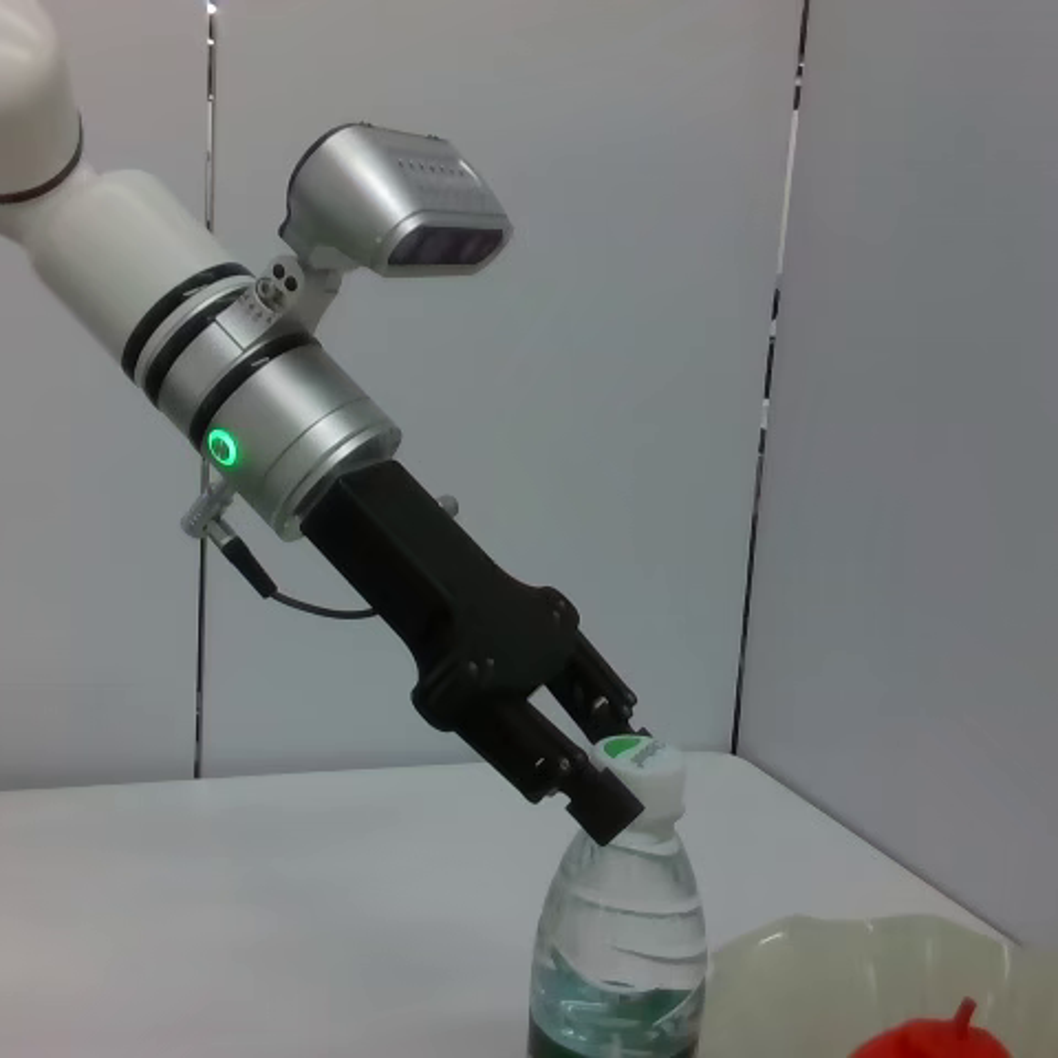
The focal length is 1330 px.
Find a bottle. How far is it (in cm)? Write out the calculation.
Pixel: (622, 940)
Edges: (546, 894), (701, 900)
Span in pixels = √((701 − 546)² + (900 − 894)²) = 155 px
Real span ≈ 5.4 cm
Distance = focal length × real span / span in pixels = 1330 × 5.4 / 155 = 46.3 cm
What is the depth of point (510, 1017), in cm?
62.9
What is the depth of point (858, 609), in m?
0.88
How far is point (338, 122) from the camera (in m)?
0.85
